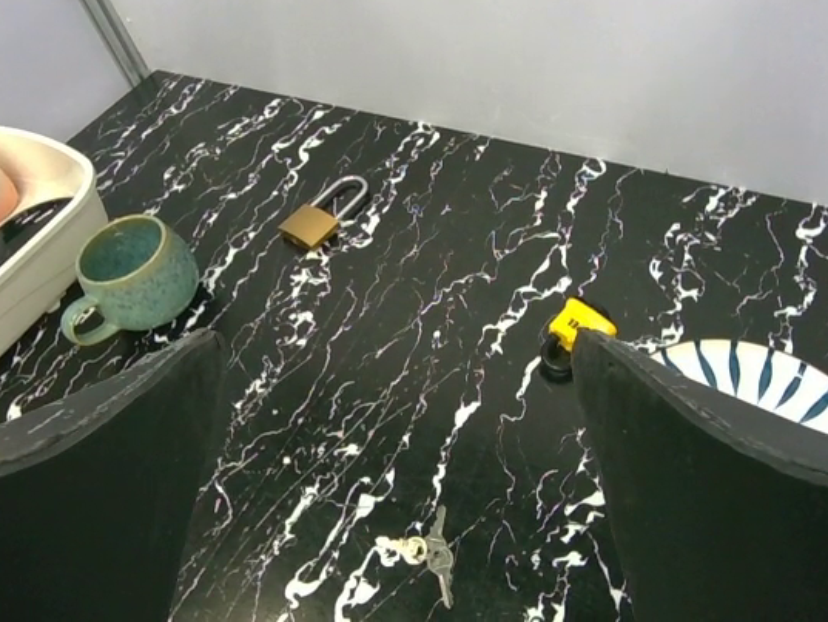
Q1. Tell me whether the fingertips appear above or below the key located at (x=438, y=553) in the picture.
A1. above

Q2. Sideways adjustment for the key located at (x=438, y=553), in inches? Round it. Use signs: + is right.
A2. +1

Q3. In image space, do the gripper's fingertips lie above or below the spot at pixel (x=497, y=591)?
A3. above

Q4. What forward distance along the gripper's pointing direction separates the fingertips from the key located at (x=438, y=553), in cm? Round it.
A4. 4

